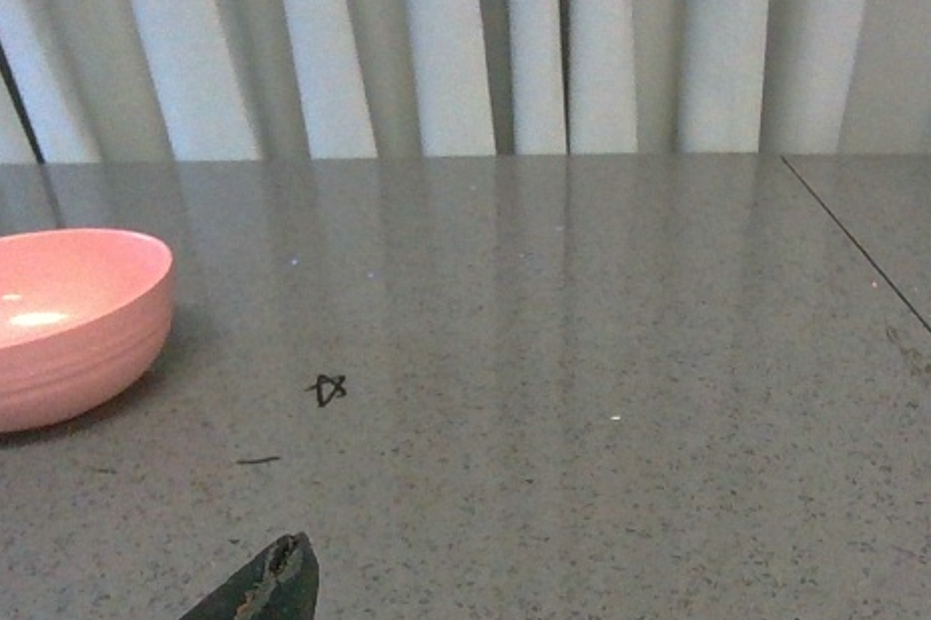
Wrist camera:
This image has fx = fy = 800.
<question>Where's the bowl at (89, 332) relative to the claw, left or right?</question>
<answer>Left</answer>
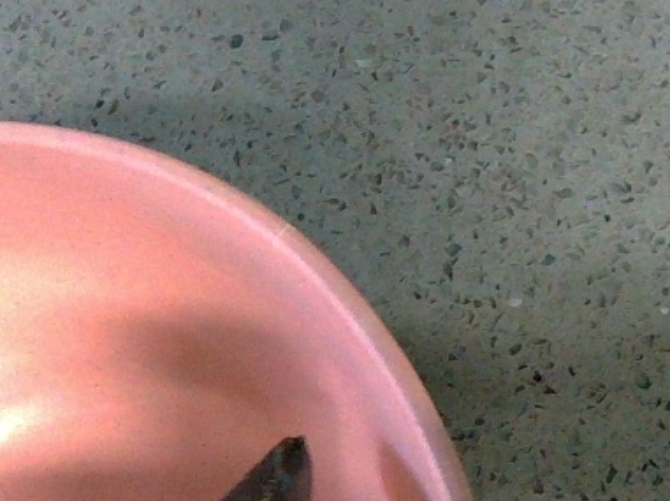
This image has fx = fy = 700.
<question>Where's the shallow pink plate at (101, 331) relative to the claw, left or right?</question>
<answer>Left</answer>
